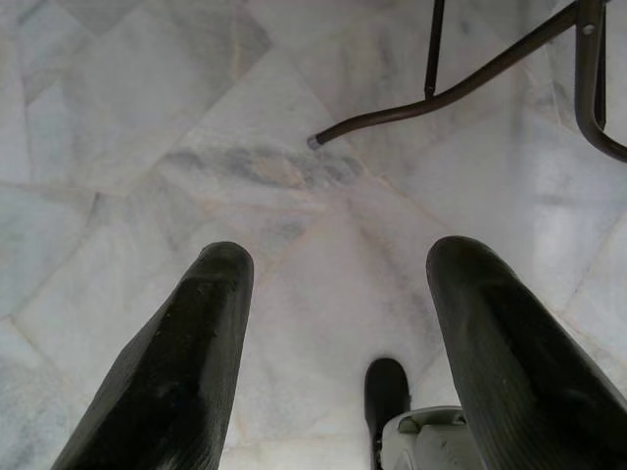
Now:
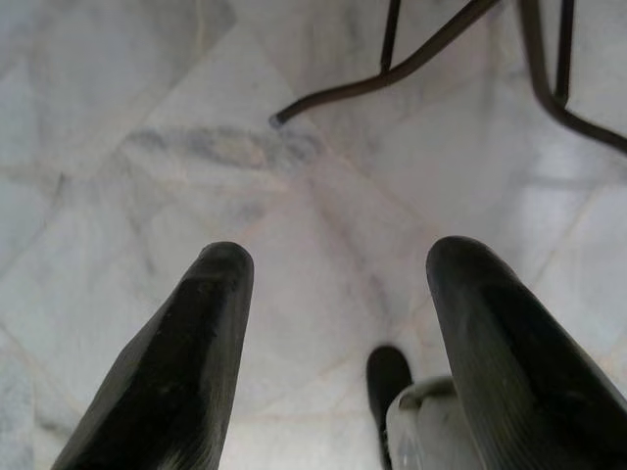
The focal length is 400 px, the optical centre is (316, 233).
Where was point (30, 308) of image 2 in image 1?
[65, 327]
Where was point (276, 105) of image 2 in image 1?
[314, 127]
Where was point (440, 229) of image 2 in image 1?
hidden
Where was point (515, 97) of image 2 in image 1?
[544, 122]
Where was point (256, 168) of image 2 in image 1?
[295, 188]
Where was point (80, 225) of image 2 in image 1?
[117, 243]
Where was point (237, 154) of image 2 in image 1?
[276, 174]
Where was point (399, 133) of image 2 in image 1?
[434, 155]
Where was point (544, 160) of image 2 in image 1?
[574, 181]
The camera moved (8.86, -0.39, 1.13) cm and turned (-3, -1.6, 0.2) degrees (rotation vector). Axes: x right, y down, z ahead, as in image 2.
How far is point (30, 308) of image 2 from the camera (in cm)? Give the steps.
In image 1: (65, 327)
Lens distortion: small
Without the rotation = (65, 327) rotated by (3, 1.6, -0.2) degrees = (83, 305)
Shift in x = 83 - 30 = 53 px
Pixels from centre = 83 - 316 = -233 px
Depth = (focal length · move right - pixels from centre · move ahead) / shift = (400 · 8.86 - (-233) · 1.13) / 53 = (3544 - (-263.29)) / 53 = 3807.29 / 53 = 71.8 cm
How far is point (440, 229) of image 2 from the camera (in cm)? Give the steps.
In image 1: hidden, so can't triangulate
Estimated depth ≈ 65.8 cm
